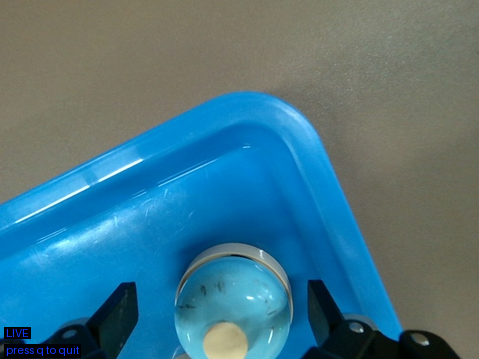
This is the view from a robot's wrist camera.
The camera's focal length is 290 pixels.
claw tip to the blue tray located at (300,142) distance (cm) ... 9.3
